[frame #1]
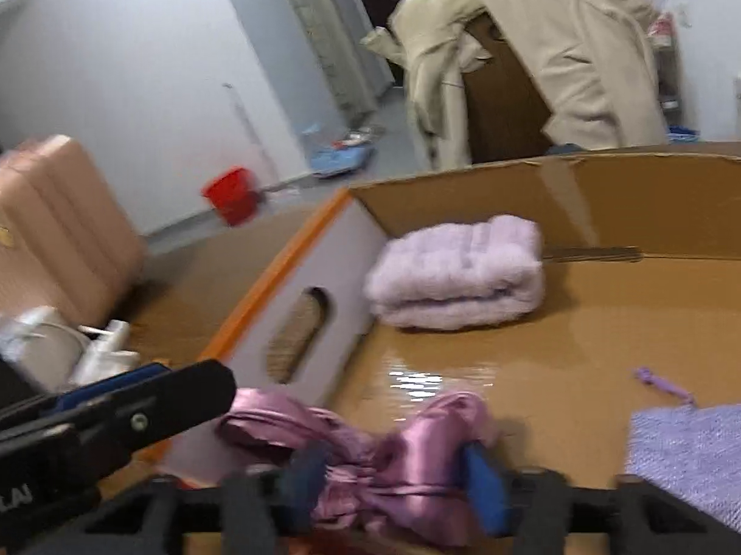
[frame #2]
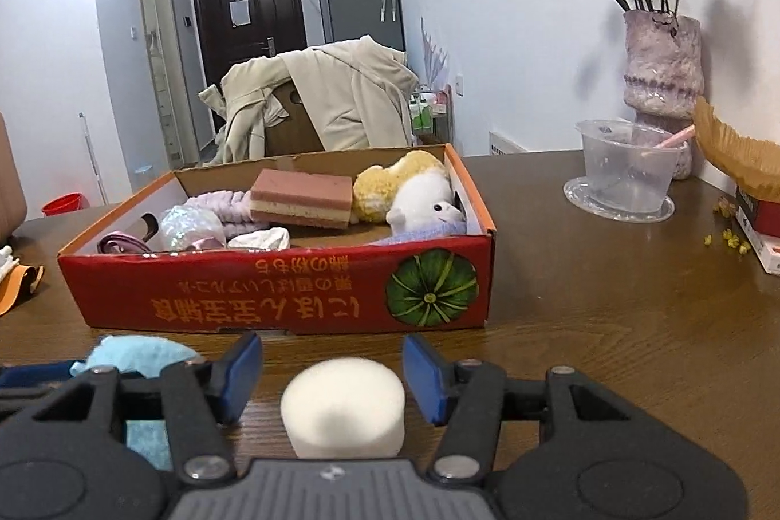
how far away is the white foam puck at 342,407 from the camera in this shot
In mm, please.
187 mm
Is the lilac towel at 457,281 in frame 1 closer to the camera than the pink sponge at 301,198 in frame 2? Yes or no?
yes
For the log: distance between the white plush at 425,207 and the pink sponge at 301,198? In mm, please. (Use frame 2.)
122 mm
